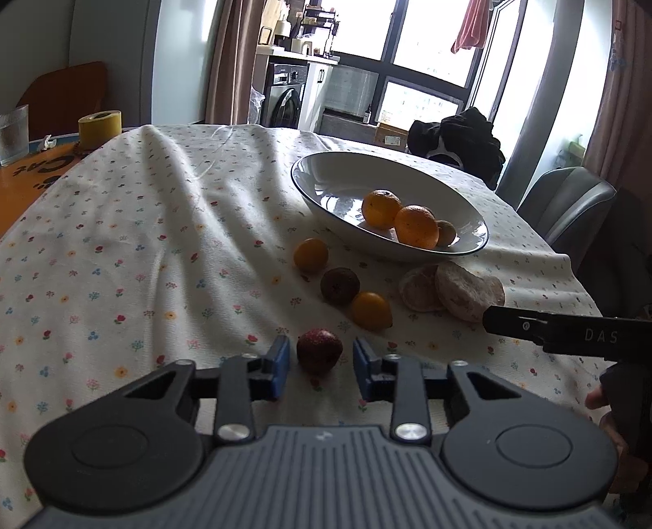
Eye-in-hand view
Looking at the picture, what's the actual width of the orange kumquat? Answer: 1.0 inches
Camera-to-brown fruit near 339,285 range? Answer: 7.7 inches
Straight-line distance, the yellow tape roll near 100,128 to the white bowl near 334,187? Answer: 15.2 inches
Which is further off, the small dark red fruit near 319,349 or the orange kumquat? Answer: The orange kumquat
